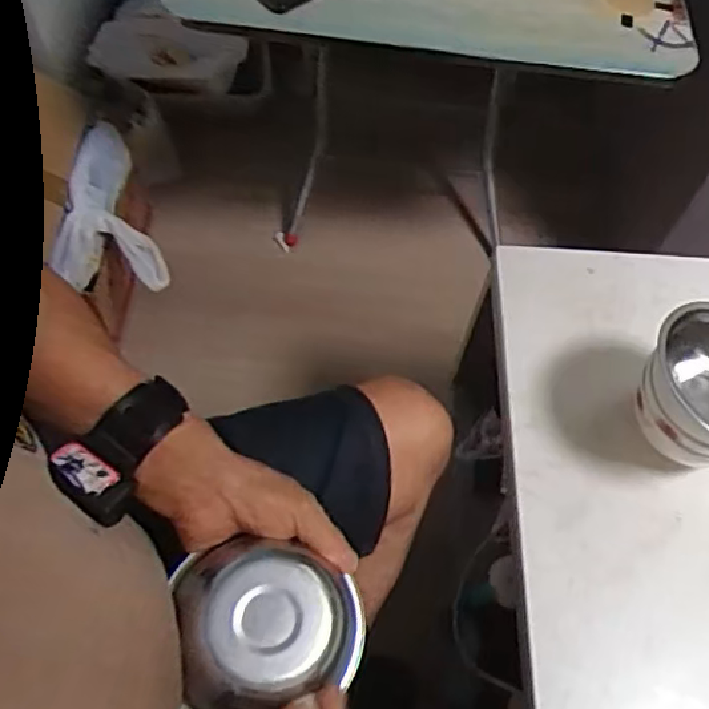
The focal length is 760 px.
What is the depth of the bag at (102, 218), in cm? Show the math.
Edge pixels: (98, 122), (154, 292)
Real size ≈ 23.2 cm
Apparent size = √((154 − 98)² + (292 − 122)²) = 179 px
Depth = focal length × real size / apparent size = 760 × 23.2 / 179 = 98.5 cm
